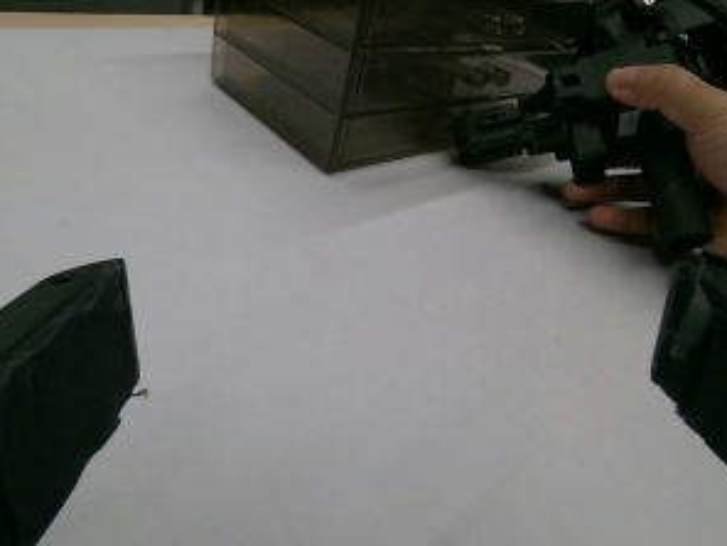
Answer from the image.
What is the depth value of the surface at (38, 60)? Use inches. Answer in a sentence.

From the lens, the surface at (38, 60) is about 13.0 in away.

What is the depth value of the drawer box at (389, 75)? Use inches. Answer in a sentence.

From the lens, the drawer box at (389, 75) is about 11.3 in away.

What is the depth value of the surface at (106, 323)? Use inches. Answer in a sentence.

From the lens, the surface at (106, 323) is about 3.1 in away.

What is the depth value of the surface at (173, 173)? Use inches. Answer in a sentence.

From the lens, the surface at (173, 173) is about 10.6 in away.

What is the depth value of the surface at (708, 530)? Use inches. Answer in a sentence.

From the lens, the surface at (708, 530) is about 7.1 in away.

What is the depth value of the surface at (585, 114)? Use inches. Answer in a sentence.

From the lens, the surface at (585, 114) is about 12.3 in away.

